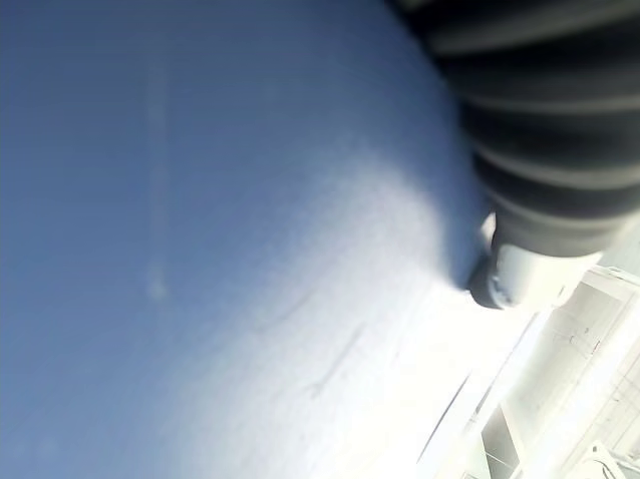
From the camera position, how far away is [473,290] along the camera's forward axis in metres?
0.129

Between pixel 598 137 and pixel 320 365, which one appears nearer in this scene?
pixel 598 137

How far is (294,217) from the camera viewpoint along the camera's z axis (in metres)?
0.064

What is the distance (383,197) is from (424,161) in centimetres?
1.5

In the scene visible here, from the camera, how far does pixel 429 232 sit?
0.093 m

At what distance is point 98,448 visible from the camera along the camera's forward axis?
56mm

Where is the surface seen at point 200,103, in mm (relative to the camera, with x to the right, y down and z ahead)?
(-17, -19, 47)

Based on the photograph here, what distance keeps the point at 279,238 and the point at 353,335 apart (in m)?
0.041

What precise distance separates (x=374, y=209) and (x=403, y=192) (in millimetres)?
10

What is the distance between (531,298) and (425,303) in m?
0.043

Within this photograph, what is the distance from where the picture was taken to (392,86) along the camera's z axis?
0.067 m

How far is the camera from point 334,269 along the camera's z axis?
75mm

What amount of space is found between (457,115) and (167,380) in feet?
0.294

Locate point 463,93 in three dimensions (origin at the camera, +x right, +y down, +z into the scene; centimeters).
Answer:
(3.3, -3.3, 7.3)

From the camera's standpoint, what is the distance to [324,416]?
3.71 inches

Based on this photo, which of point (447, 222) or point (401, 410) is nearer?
point (447, 222)

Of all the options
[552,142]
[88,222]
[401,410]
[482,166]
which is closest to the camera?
[88,222]

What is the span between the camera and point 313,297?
74mm

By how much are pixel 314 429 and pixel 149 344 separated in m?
0.062

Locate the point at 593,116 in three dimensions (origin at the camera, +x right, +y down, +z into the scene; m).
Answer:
(0.053, -0.024, 0.062)

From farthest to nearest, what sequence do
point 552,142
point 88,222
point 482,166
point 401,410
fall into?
point 401,410
point 482,166
point 552,142
point 88,222

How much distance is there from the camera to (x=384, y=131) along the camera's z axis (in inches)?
2.75

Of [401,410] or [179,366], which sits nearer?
[179,366]
